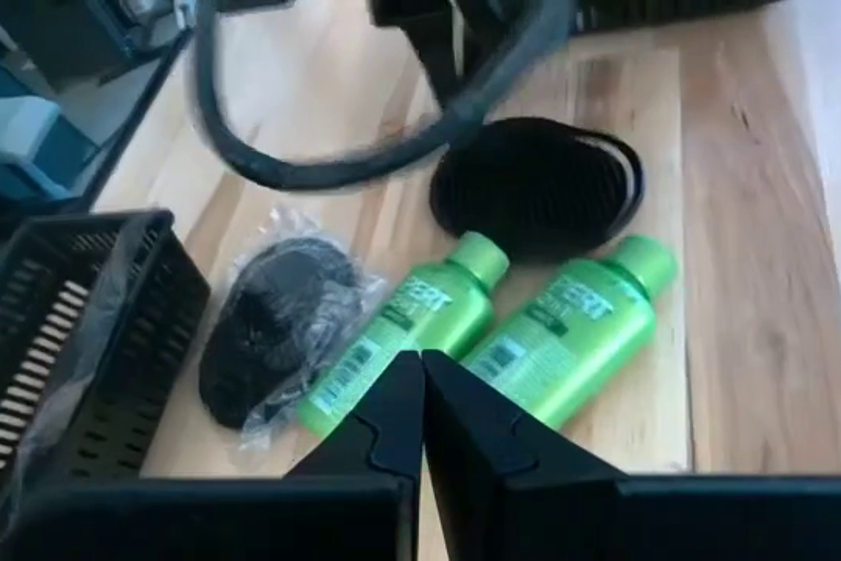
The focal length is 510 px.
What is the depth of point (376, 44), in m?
0.32
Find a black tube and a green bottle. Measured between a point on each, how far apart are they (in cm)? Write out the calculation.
Black tube: at (402, 155), depth ≈ 10.2 cm
Green bottle: at (550, 357), depth ≈ 16.0 cm
Difference across the image ≈ 7.0 cm
Depth difference = 16.0 − 10.2 = 5.8 cm
Distance = √(difference across the image² + depth difference²) = √(7.0² + 5.8²) = 9.1 cm
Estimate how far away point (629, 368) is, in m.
0.17
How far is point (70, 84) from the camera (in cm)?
250.2
